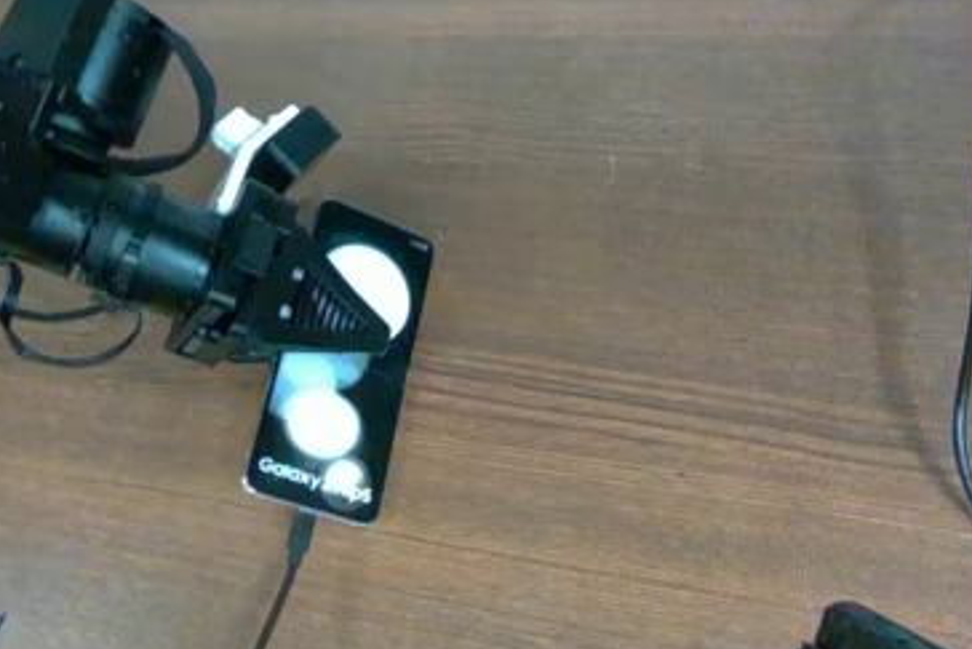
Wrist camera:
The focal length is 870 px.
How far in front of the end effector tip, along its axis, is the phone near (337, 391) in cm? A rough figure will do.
33
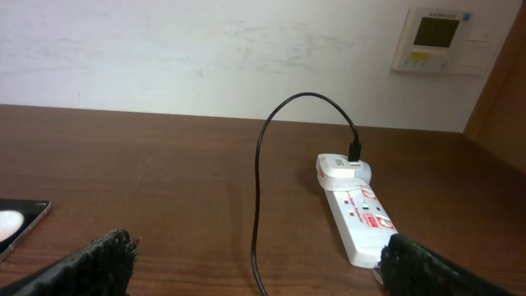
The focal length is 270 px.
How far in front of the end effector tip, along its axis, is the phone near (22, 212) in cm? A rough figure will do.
18
